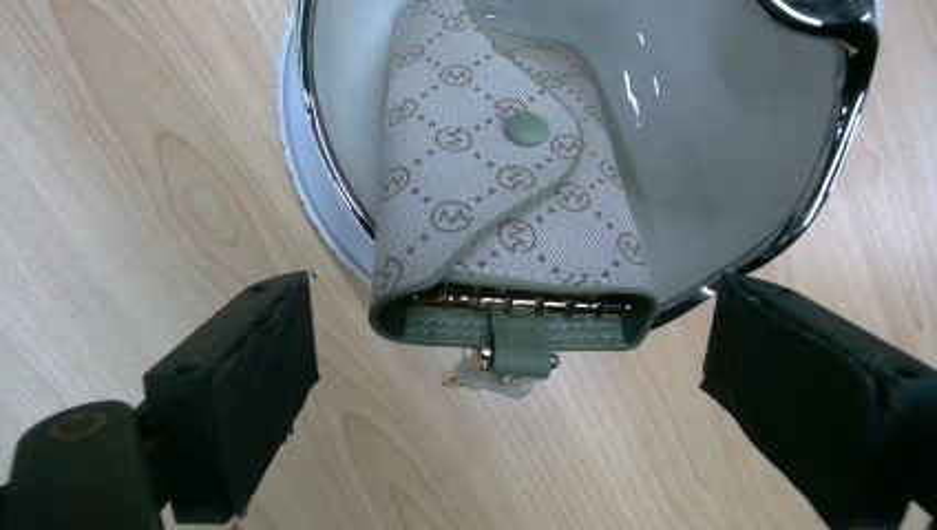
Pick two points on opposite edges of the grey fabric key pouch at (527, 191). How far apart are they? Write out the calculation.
Actual size ≈ 5.8 cm
Opposite edges: (383, 180), (625, 199)
Size in the image = √((625 - 383)² + (199 - 180)²) = 243 px
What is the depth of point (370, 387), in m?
0.198
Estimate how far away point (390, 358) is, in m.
0.198
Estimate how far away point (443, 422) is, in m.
0.207
